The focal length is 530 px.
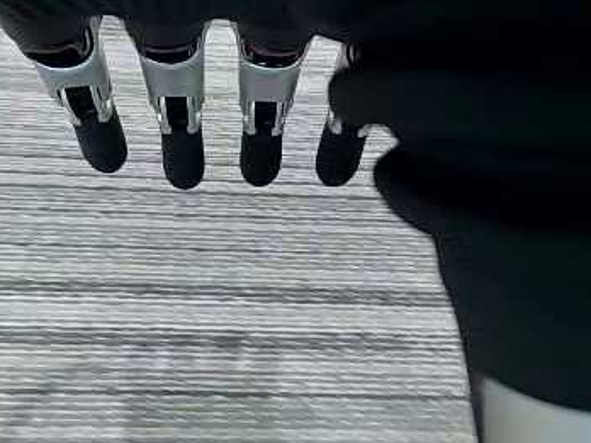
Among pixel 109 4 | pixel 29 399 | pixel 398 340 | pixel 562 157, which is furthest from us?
pixel 398 340

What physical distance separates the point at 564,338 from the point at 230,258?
259 millimetres

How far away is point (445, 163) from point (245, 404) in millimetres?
216

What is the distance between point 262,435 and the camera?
0.807 ft

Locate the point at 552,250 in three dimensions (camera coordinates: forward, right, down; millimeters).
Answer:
(62, 27, 3)

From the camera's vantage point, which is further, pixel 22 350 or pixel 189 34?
pixel 22 350

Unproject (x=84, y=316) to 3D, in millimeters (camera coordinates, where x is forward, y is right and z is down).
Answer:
(270, -114, 51)

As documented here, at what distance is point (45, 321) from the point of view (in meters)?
0.263

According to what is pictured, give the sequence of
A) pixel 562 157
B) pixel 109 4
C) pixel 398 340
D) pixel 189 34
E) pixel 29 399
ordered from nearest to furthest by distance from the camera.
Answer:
1. pixel 562 157
2. pixel 109 4
3. pixel 189 34
4. pixel 29 399
5. pixel 398 340

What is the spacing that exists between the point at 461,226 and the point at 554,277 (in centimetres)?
1.1

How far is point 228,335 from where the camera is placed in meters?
0.279

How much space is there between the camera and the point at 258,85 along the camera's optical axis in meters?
0.152

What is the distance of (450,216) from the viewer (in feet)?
0.220

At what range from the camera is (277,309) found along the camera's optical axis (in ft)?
0.973

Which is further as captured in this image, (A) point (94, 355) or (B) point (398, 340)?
(B) point (398, 340)

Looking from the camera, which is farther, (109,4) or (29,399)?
(29,399)

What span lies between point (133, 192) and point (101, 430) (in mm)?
159

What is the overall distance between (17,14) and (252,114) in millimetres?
81

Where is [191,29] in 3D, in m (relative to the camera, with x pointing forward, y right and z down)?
(0.131, -0.025, -0.045)

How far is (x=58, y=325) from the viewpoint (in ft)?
0.864

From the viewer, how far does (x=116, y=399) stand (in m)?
0.243

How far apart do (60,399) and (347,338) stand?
15.4 centimetres

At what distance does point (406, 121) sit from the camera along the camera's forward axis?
0.218ft
